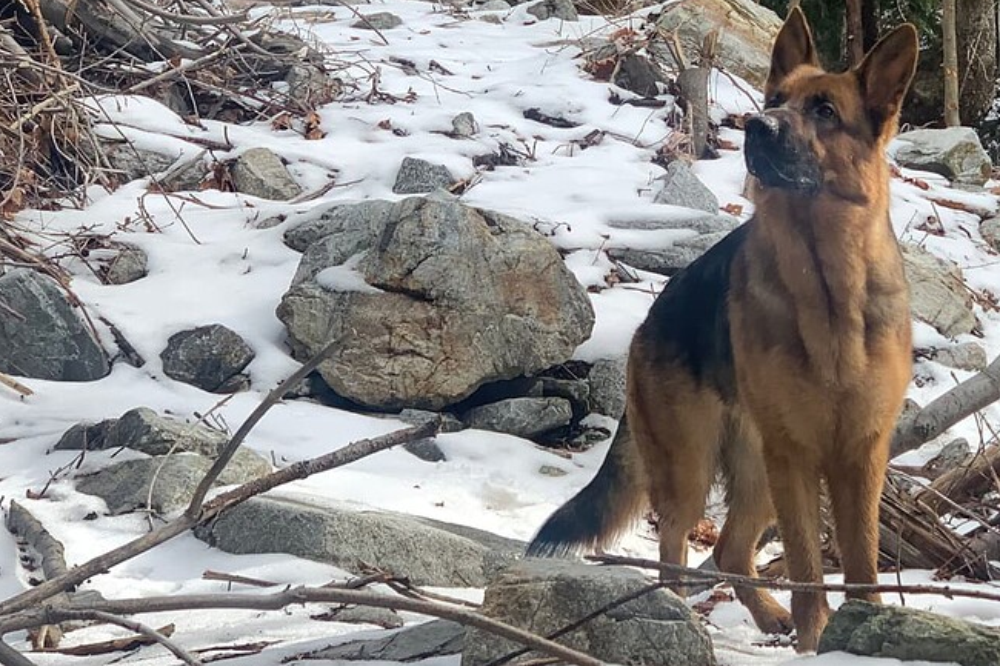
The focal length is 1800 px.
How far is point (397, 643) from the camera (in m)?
4.242
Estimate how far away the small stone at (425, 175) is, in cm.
857.0
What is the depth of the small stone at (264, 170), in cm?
843.8
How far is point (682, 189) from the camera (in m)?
8.914
